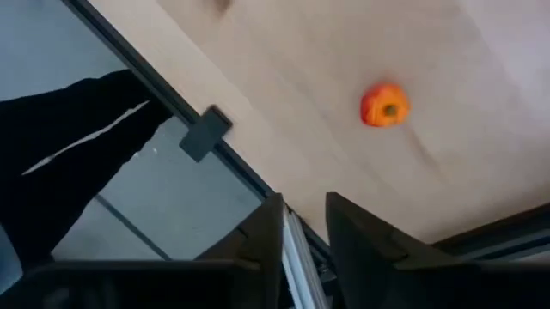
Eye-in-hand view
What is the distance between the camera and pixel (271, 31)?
Around 19.3 cm.
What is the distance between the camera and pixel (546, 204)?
Around 19.6 cm.
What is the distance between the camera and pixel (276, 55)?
Around 20.1 cm.
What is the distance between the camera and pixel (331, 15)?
Around 17.7 cm.
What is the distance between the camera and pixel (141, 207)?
Around 120.6 cm.
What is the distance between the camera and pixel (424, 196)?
Around 22.4 cm.
